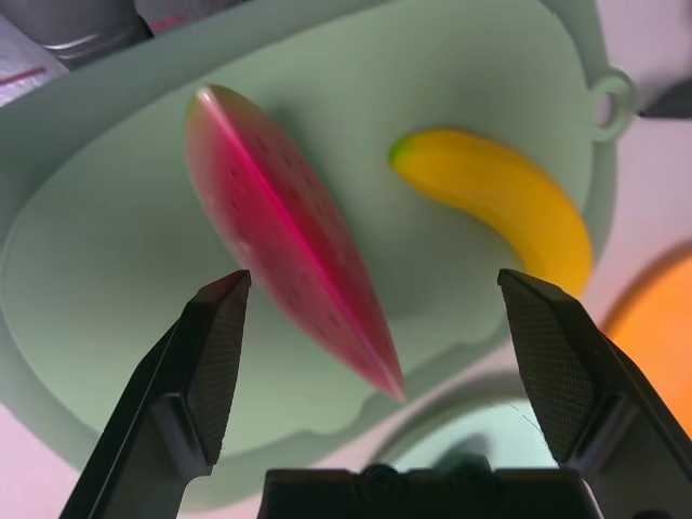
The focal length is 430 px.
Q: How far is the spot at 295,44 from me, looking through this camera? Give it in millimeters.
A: The depth is 172 millimeters.
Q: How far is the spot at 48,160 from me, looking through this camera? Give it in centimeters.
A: 15.6 centimeters.
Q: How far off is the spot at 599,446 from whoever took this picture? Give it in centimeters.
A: It's roughly 7.8 centimeters from the lens.
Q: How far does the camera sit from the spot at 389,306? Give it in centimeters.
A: 22.1 centimeters or so.
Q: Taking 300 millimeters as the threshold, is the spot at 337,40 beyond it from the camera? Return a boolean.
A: False
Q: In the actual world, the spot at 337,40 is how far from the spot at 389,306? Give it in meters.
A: 0.127 meters
